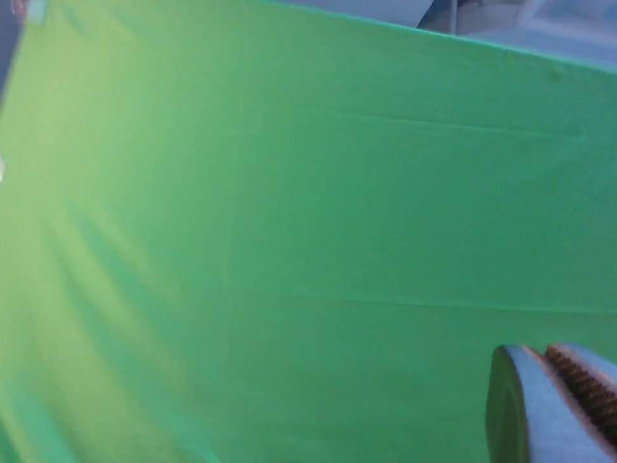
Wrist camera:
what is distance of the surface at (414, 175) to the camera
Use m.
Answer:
0.791 m
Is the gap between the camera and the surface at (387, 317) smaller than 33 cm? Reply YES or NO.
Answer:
NO
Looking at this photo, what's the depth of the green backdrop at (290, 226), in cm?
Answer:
74.3 cm
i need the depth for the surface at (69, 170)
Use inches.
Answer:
28.9 in
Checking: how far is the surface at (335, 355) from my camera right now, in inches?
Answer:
27.7 in
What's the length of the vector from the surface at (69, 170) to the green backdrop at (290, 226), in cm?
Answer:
28.4 cm
